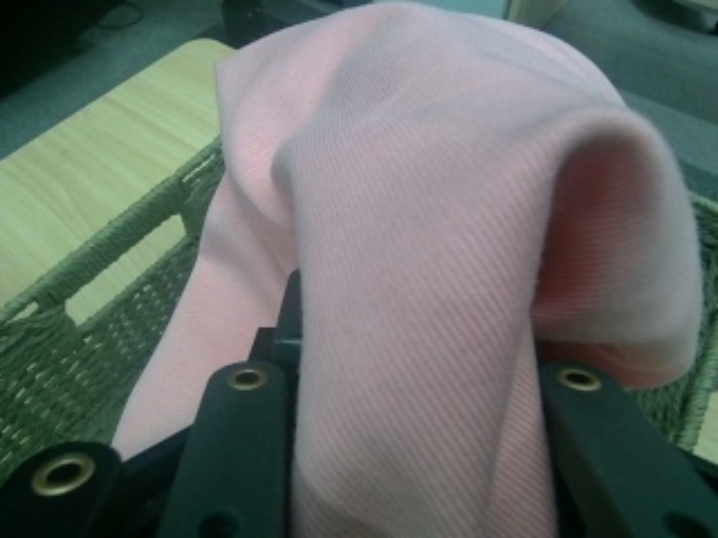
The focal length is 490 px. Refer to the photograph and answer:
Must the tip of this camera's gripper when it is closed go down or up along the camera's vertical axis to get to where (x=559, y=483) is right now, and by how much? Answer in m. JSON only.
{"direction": "down", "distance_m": 0.024}

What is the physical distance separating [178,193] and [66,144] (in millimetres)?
256

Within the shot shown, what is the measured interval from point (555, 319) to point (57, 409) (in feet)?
0.908

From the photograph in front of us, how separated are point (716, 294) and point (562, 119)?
8.26 inches

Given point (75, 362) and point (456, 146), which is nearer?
point (456, 146)

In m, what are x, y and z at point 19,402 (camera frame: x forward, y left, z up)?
(0.235, 0.169, -0.066)

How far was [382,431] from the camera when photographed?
63 mm

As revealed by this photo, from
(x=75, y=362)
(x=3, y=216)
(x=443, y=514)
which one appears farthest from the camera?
(x=3, y=216)

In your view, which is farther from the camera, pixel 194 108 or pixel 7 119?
pixel 7 119

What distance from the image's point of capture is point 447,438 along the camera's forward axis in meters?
0.063

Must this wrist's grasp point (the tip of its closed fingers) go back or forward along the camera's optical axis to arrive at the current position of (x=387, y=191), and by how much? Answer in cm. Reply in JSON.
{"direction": "back", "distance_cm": 4.1}

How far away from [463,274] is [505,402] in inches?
0.74

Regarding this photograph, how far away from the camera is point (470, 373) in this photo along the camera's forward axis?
64mm

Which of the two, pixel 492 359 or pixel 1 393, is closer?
pixel 492 359

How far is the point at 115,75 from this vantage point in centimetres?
144.5

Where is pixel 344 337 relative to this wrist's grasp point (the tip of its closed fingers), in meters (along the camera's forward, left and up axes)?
(-0.045, 0.006, -0.003)

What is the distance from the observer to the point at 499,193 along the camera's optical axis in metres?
0.065

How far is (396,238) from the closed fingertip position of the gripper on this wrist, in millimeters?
45

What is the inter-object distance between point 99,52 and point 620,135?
1.800m

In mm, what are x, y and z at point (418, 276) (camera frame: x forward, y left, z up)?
(66, -8, -1)

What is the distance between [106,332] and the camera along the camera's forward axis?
0.266 metres

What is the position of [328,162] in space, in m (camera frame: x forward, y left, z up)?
(0.079, 0.005, 0.017)

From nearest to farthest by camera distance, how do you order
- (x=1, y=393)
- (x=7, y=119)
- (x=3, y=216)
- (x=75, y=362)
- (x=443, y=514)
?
(x=443, y=514), (x=1, y=393), (x=75, y=362), (x=3, y=216), (x=7, y=119)

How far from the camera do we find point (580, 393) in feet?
0.243

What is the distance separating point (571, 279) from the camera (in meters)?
0.084

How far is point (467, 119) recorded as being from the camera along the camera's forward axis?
73 mm
